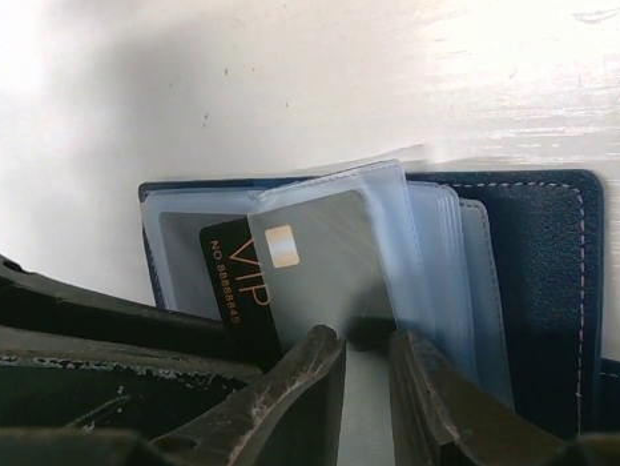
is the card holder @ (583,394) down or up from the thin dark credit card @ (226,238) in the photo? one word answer down
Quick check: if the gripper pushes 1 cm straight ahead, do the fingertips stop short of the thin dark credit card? yes
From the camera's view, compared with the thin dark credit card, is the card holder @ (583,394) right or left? right
